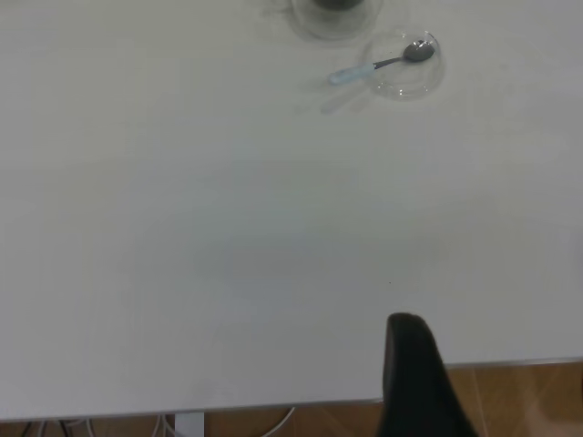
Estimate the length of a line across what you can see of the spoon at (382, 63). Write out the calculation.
Physical span ≈ 11.8 cm
Endpoints: (328, 81), (432, 47)
Span in the image = √((432 − 328)² + (81 − 47)²) = 109 px
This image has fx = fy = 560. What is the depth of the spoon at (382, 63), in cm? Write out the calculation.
Depth = focal length × physical span ÷ span in the image = 560 × 11.8 ÷ 109 = 60.6 cm
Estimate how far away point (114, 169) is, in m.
0.530
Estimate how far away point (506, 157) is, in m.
0.541
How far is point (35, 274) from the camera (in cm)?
48.5
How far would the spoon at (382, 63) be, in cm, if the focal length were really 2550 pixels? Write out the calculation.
Depth = focal length × physical span ÷ span in the image = 2550 × 11.8 ÷ 109 = 276.1 cm
